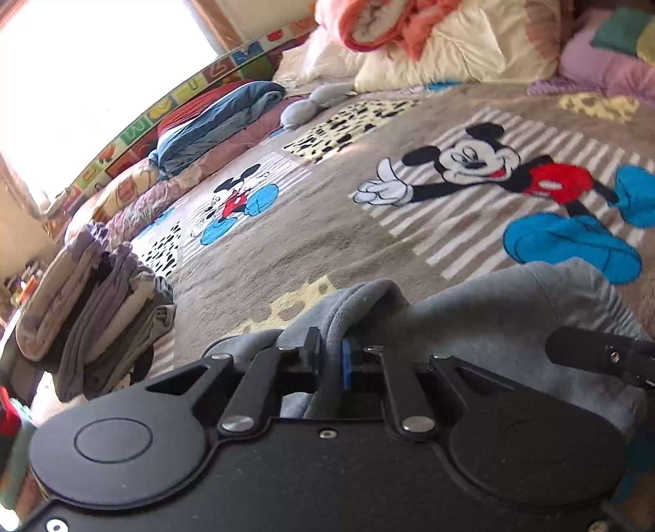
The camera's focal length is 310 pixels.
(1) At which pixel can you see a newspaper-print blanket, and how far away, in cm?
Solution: I can't see the newspaper-print blanket here.
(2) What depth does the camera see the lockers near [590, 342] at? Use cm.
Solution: I don't see the lockers anywhere in the frame.
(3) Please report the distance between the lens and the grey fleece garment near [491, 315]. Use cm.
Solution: Depth: 13.9 centimeters.
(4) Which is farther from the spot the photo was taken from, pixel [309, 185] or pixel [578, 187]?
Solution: Pixel [309, 185] lies farther out.
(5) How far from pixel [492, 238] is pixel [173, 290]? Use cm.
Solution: Just about 47.9 centimeters.
